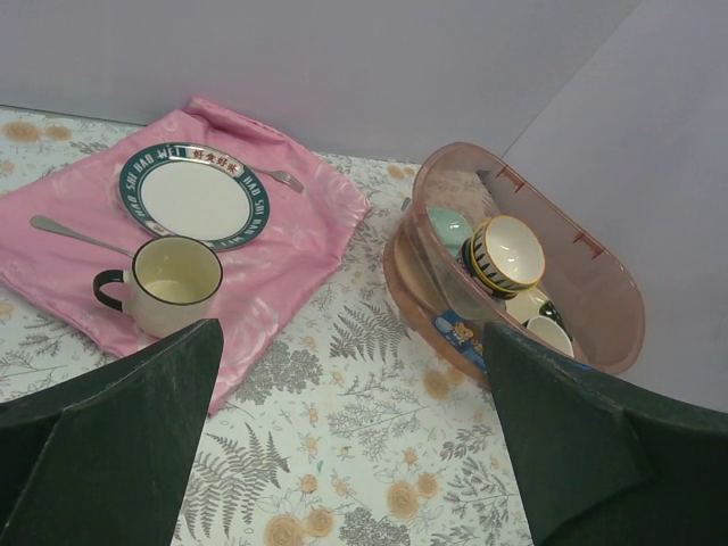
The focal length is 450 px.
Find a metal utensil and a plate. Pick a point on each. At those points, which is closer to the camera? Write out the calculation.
Metal utensil: at (41, 222), depth ≈ 51.4 cm
Plate: at (180, 188), depth ≈ 62.4 cm
Compare the depths: 51.4 < 62.4
Closer to the camera: metal utensil
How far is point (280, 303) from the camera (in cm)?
57.5
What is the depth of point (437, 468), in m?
0.561
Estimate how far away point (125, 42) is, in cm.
59.3
